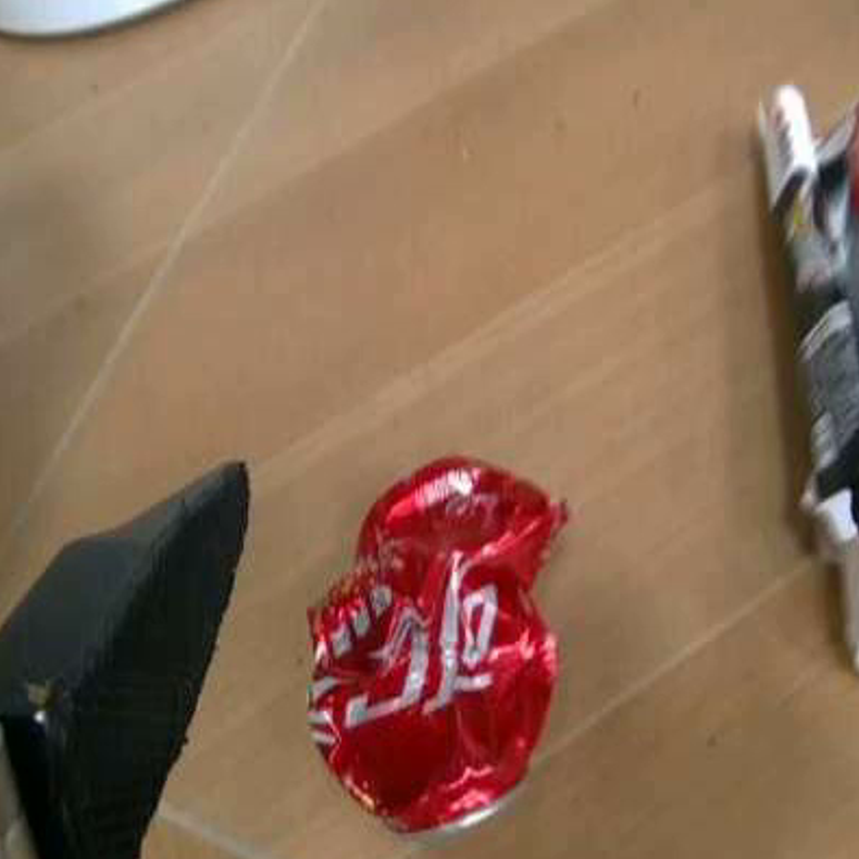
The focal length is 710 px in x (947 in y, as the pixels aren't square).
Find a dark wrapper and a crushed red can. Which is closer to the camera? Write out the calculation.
Dark wrapper: pixel (855, 359), depth ~ 24.7 cm
Crushed red can: pixel (433, 638), depth ~ 21.4 cm
Depths: 21.4 < 24.7
Closer to the camera: crushed red can
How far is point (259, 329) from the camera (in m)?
0.356
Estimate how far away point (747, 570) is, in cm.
26.2
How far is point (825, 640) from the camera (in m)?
0.247
